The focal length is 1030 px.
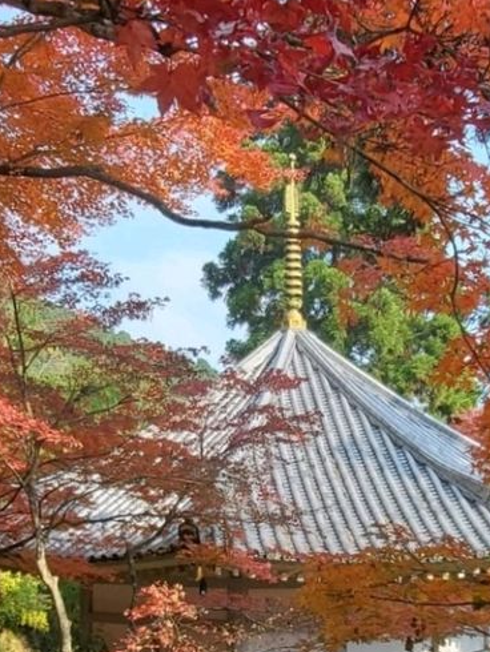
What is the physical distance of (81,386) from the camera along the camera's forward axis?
23.9ft

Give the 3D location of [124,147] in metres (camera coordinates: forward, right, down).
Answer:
(5.28, -0.61, -0.91)

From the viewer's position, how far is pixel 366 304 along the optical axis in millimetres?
20054

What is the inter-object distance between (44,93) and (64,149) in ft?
0.86

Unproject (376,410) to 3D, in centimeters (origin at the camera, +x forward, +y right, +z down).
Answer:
(1135, 145, 93)

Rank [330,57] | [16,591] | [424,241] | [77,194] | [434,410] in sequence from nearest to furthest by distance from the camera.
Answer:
[330,57]
[424,241]
[77,194]
[16,591]
[434,410]

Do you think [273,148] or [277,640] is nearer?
[277,640]

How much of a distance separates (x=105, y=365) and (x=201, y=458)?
113 cm

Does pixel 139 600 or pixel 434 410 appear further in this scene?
pixel 434 410

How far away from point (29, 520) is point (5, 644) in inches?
182

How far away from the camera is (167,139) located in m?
5.41

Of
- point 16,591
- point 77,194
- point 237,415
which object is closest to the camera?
point 77,194

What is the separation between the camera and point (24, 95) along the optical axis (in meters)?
4.37

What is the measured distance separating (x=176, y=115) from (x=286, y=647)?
17.1 ft

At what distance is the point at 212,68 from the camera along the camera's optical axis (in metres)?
2.15

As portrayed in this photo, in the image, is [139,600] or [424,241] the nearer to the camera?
[424,241]

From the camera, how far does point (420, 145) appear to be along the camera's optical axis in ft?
8.68

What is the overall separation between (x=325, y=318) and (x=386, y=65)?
1861 cm

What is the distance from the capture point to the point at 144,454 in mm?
7433

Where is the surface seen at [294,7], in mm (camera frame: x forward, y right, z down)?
(2286, 111, -709)

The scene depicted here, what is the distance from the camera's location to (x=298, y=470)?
10.4 m

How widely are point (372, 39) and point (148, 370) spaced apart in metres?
4.62

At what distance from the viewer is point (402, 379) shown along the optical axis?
66.3ft
